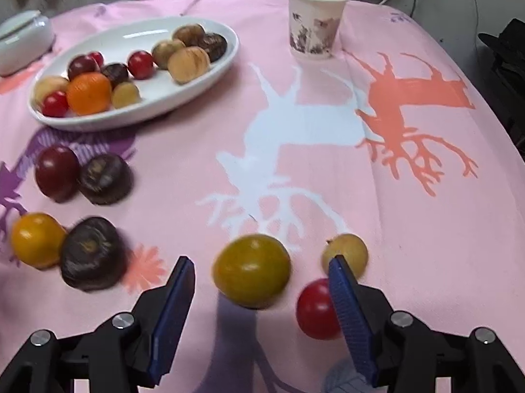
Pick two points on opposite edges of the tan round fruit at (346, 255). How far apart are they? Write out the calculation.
Actual size ≈ 2.6 cm
Edges: (322, 252), (368, 258)
Size in pixels = sqrt((368 - 322)^2 + (258 - 252)^2) = 46 px
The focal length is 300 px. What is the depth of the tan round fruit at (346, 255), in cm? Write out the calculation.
Distance from the camera = focal length * actual size / size in pixels = 300 * 2.6 / 46 = 17.0 cm
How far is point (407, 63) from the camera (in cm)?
32.3
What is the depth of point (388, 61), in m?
0.33
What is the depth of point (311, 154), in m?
0.23
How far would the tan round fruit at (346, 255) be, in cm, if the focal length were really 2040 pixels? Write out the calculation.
Distance from the camera = focal length * actual size / size in pixels = 2040 * 2.6 / 46 = 115.3 cm
